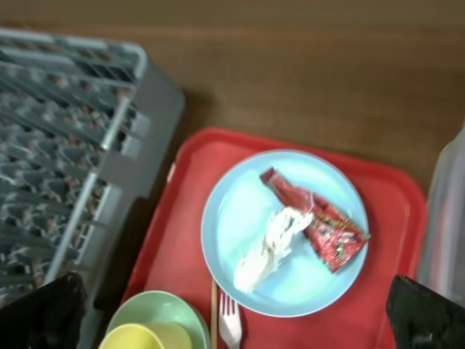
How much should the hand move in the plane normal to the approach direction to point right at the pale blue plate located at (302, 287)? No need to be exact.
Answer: Right by 7cm / down by 18cm.
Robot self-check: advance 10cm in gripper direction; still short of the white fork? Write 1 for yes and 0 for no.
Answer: 1
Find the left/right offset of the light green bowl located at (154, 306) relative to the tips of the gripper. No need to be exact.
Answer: Left by 10cm.
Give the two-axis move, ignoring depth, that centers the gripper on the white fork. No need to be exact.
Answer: Left by 1cm / down by 21cm.
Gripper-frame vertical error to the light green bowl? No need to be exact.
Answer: Down by 22cm.
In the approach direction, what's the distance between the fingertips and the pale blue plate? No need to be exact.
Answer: Roughly 19cm.
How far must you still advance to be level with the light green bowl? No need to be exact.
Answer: Roughly 19cm.
